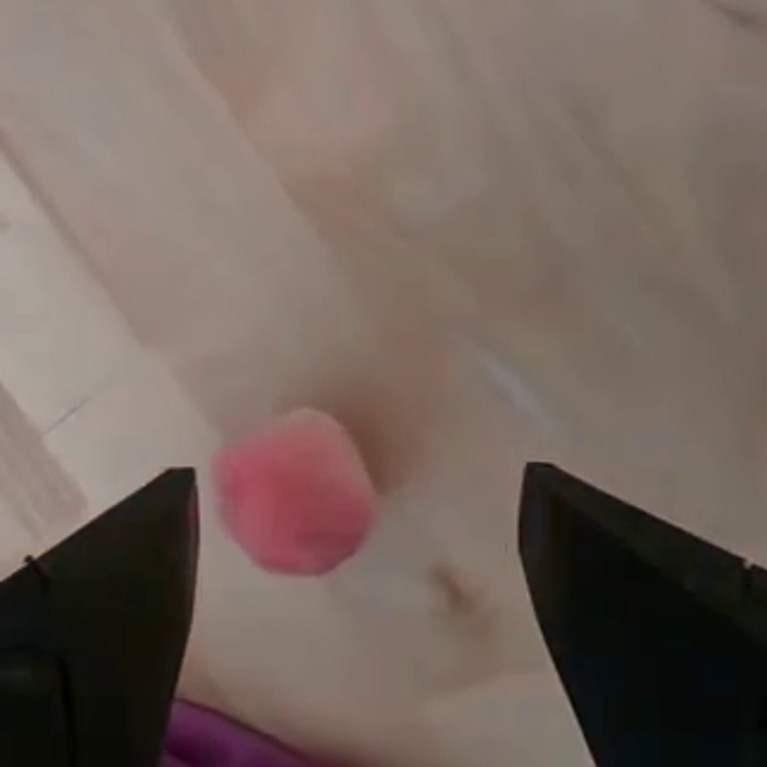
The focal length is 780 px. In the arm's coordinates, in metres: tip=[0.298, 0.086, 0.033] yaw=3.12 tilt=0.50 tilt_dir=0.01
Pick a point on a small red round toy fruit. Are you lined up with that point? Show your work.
Small red round toy fruit: pixel (296, 501)
Where the gripper would land: (430, 413)
Error right in the picture: about -0.015 m
Error up in the picture: about -0.010 m
Picture right, in the arm's axes = (cos(yaw), sin(yaw)) = (cos(3.12), sin(3.12)) = (-1.000, 0.022)
Picture up, in the arm's axes = (-sin(yaw), cos(yaw)) = (-0.022, -1.000)
Move = error right * picture right + error up * picture up = -0.015 * (-1.000, 0.022) + (-0.010) * (-0.022, -1.000) = (0.015, 0.010) m
Goal = tip + move = (0.298, 0.086) + (0.015, 0.010) = (0.313, 0.096) m
Distance to move = sqrt(0.015^2 + 0.010^2) = 0.018 m
Lined up (within 0.02 m)? 0.018 < 0.02, so yes
